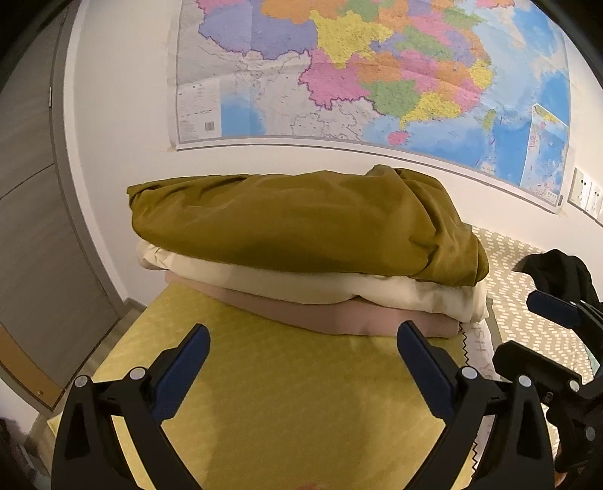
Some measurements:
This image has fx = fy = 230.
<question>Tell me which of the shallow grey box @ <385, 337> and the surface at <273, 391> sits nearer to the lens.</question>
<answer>Can't see any shallow grey box</answer>
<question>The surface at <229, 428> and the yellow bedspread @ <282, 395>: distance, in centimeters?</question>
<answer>5.5 cm</answer>
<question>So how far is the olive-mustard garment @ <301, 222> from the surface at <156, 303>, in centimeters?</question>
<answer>21.0 cm</answer>
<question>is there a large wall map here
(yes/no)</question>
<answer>Yes</answer>
